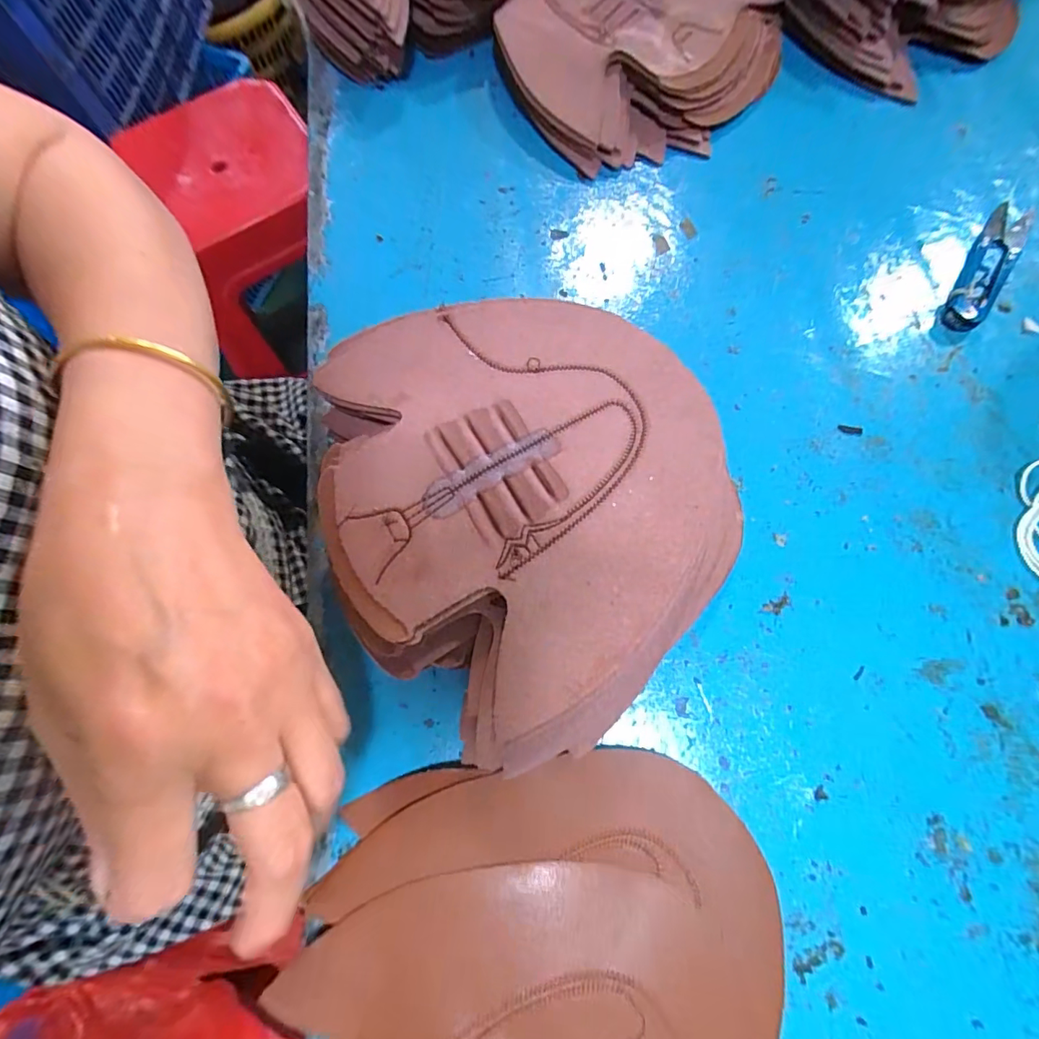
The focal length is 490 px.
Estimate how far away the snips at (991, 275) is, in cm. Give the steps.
Edge pixels: (1008, 203), (943, 328)
Physical span ≈ 8.4 cm
Span in the image = √((1008 − 943)² + (328 − 203)²) = 141 px
Distance from the camera = focal length × physical span / span in the image = 490 × 8.4 / 141 = 29.2 cm
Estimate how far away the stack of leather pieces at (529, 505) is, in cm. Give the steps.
Edge pixels: (520, 298), (520, 772)
Physical span ≈ 22.3 cm
Span in the image = 772 − 298 = 474 px
Distance from the camera = focal length × physical span / span in the image = 490 × 22.3 / 474 = 23.1 cm
